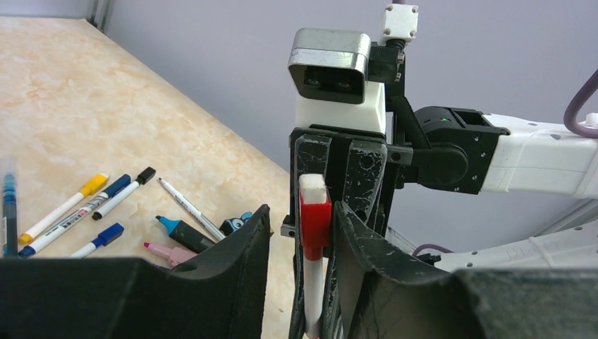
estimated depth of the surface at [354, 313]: 0.08 m.
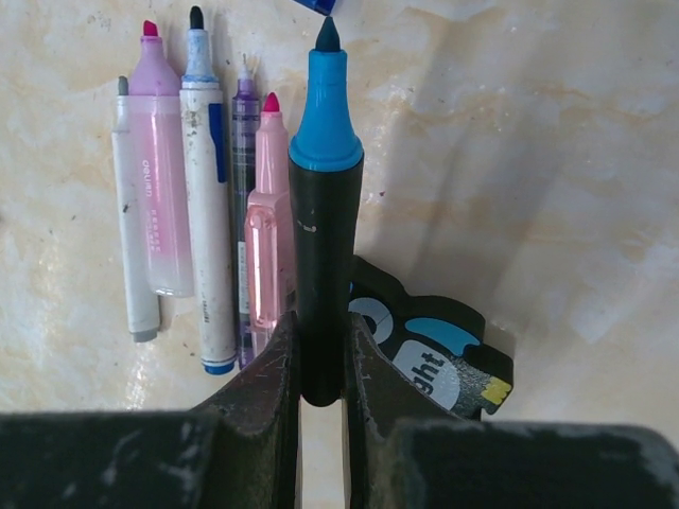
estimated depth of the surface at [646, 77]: 0.13 m.
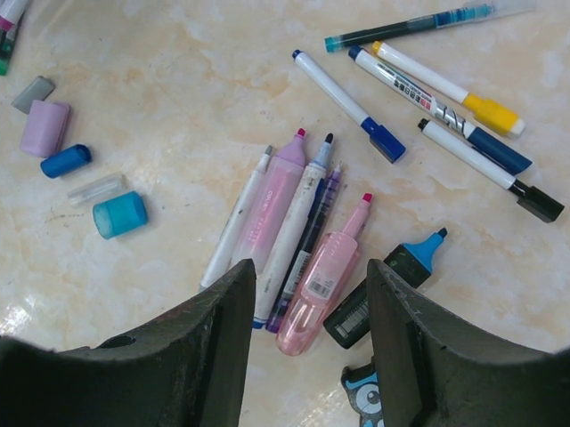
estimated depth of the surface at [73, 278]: 0.30 m.
